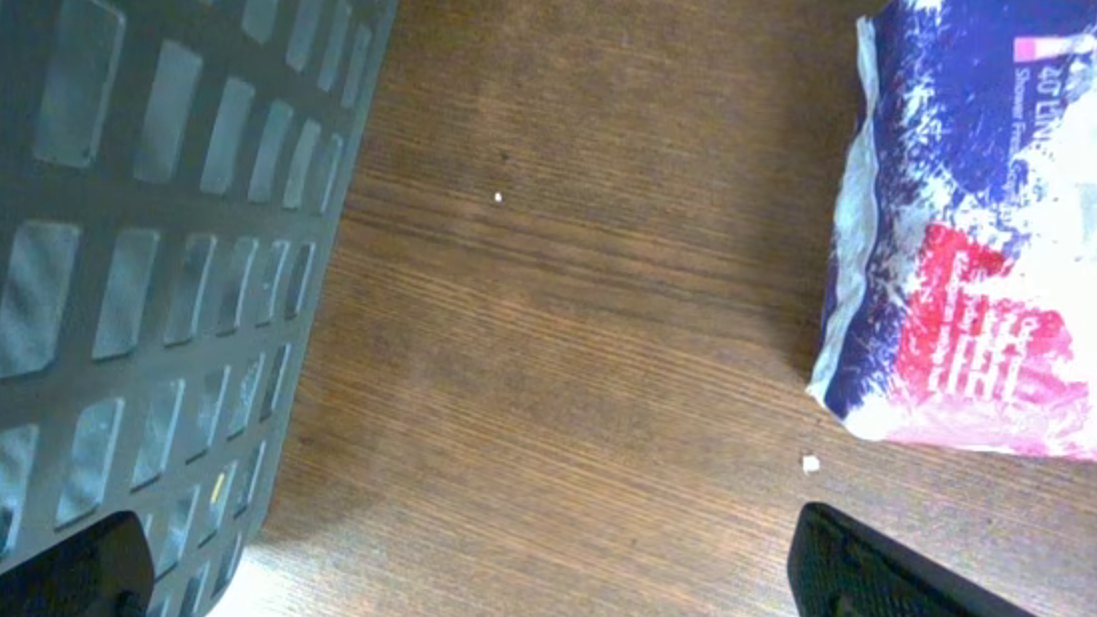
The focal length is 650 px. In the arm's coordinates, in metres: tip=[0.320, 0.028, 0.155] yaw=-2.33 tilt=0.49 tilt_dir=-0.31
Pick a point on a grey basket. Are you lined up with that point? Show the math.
Grey basket: at (76, 256)
Spot straight below the gripper: (568, 393)
Gap right in the image ≈ -0.075 m
Gap up in the image ≈ 0.044 m
Image right, in the arm's axes = (cos(yaw), sin(yaw)) = (cos(-2.33), sin(-2.33)) = (-0.688, -0.725)
Image up, in the arm's axes = (-sin(yaw), cos(yaw)) = (0.725, -0.688)
Move = gap right × image right + gap up × image up = -0.075 × (-0.688, -0.725) + 0.044 × (0.725, -0.688) = (0.083, 0.024) m
Target = tip + move = (0.320, 0.028) + (0.083, 0.024) = (0.403, 0.052) m
Distance to move = √(0.083² + 0.024²) = 0.086 m
Lined up (within 0.02 m)? 0.086 ≥ 0.02, so no
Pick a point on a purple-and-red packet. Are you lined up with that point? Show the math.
Purple-and-red packet: at (984, 234)
Spot straight below the gripper: (568, 393)
Gap right in the image ≈ 0.115 m
Gap up in the image ≈ 0.055 m
Image right, in the arm's axes = (cos(yaw), sin(yaw)) = (cos(-2.33), sin(-2.33)) = (-0.688, -0.725)
Image up, in the arm's axes = (-sin(yaw), cos(yaw)) = (0.725, -0.688)
Move = gap right × image right + gap up × image up = 0.115 × (-0.688, -0.725) + 0.055 × (0.725, -0.688) = (-0.039, -0.121) m
Target = tip + move = (0.320, 0.028) + (-0.039, -0.121) = (0.281, -0.093) m
Distance to move = √((-0.039)² + (-0.121)²) = 0.127 m
Lined up (within 0.02 m)? 0.127 ≥ 0.02, so no
